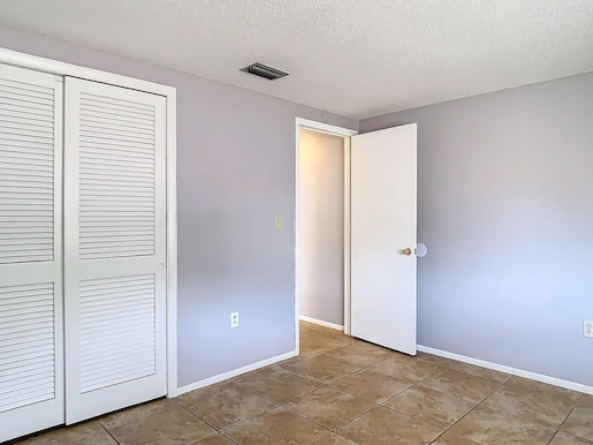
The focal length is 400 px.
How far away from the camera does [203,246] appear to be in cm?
290

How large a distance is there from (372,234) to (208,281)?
5.52 ft

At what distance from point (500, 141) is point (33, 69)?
3.21 metres

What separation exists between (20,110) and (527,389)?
3668 mm

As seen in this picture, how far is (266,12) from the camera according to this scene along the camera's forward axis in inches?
78.5

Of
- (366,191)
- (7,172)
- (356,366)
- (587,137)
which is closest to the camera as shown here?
(7,172)

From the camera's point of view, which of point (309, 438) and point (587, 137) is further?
point (587, 137)

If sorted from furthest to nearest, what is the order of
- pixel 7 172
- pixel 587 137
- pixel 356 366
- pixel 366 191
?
pixel 366 191, pixel 356 366, pixel 587 137, pixel 7 172

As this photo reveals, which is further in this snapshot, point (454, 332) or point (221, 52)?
point (454, 332)

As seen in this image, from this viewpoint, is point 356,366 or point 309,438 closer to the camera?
point 309,438

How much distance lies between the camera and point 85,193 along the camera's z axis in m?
2.40

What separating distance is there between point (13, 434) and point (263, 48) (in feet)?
8.36

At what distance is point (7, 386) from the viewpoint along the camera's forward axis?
2146 millimetres

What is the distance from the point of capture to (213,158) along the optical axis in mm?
2961

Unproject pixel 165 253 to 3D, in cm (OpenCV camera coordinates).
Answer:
(-88, 21, 271)

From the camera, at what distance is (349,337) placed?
4121 millimetres

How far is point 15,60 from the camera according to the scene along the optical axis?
2.16 metres

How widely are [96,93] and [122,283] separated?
1154 millimetres

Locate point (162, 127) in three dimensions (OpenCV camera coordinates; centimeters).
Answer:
(-88, -63, 269)

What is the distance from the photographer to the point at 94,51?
242 centimetres

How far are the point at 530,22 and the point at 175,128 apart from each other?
2166 millimetres

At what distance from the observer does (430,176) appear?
3655 mm

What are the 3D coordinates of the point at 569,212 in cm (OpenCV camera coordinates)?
(195, -7, 285)
